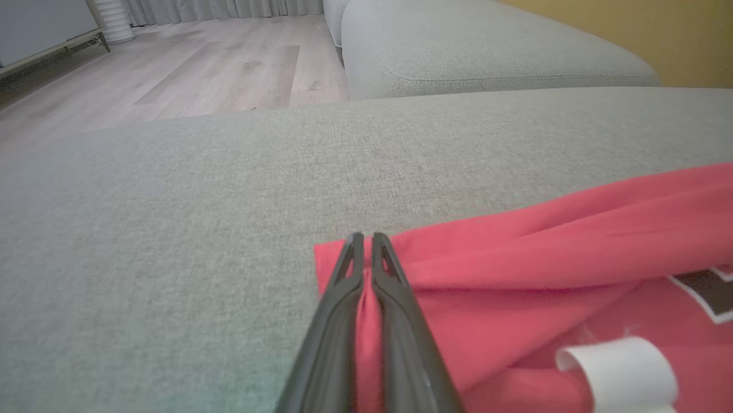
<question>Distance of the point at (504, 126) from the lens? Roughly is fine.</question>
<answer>About 22 centimetres.</answer>
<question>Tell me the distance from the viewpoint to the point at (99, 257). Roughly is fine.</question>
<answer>About 14 centimetres.</answer>
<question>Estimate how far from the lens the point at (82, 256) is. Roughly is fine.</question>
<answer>About 14 centimetres.</answer>
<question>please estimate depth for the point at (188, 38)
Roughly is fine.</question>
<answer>About 224 centimetres.</answer>
